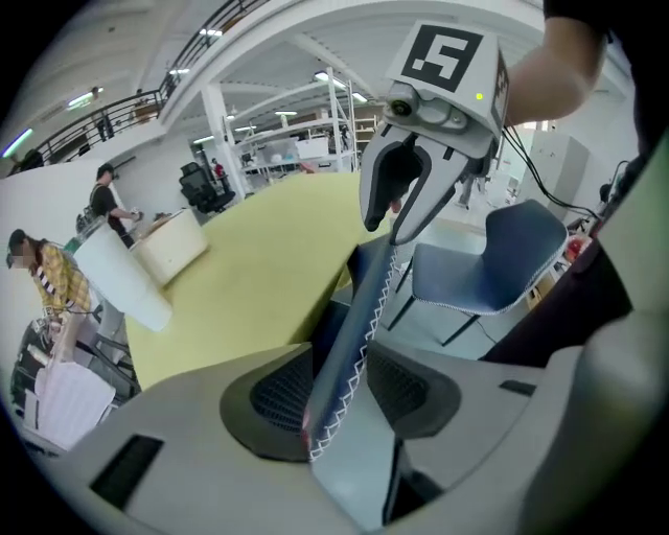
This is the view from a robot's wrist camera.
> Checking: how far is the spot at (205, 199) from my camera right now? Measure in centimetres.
192.9 centimetres
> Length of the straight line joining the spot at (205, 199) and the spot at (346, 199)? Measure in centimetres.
260.4 centimetres
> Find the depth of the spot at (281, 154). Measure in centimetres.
194.2 centimetres
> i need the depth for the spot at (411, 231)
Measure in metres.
0.133 metres
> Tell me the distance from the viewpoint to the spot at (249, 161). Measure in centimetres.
234.4 centimetres
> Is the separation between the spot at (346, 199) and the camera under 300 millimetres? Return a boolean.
false
